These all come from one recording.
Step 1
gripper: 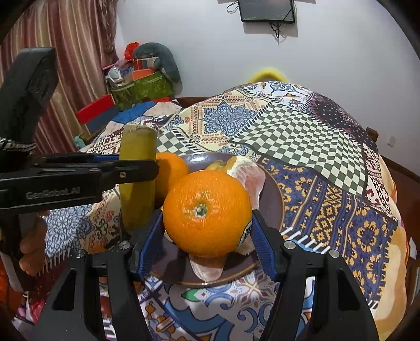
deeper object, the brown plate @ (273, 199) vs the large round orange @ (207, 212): brown plate
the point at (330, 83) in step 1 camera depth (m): 0.784
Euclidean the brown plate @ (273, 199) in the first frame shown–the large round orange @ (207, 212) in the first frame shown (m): 0.106
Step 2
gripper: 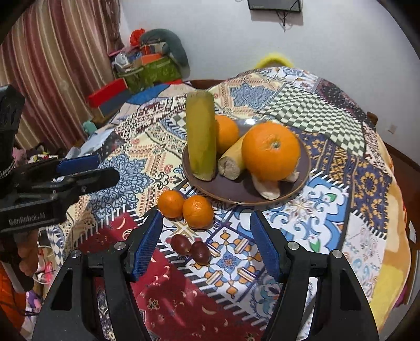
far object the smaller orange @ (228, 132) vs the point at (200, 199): smaller orange @ (228, 132)
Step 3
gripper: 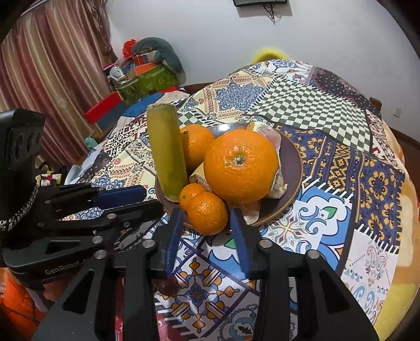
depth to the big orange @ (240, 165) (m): 0.113
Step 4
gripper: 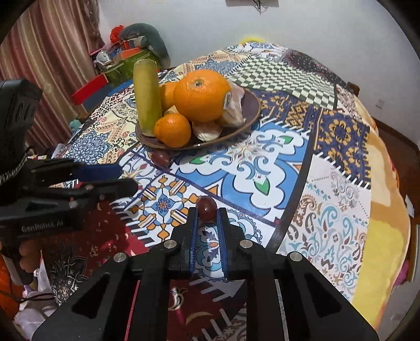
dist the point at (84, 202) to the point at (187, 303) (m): 0.099
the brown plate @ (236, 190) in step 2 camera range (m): 0.196
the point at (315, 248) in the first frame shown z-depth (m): 0.123
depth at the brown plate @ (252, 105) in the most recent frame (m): 0.210
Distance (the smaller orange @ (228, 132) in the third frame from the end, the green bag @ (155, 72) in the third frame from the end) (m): 1.438
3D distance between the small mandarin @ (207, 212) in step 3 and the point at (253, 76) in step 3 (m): 0.426
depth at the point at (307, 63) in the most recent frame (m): 0.344
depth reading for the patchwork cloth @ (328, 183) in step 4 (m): 0.129
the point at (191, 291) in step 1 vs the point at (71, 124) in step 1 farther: point at (71, 124) in step 1
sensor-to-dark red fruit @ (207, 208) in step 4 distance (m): 0.122
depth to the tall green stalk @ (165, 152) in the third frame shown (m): 0.167
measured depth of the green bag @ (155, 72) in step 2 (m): 1.243
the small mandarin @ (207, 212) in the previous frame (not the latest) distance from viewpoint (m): 0.124
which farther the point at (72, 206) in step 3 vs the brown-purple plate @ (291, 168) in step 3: brown-purple plate @ (291, 168) in step 3
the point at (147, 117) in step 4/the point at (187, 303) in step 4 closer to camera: point at (187, 303) in step 4
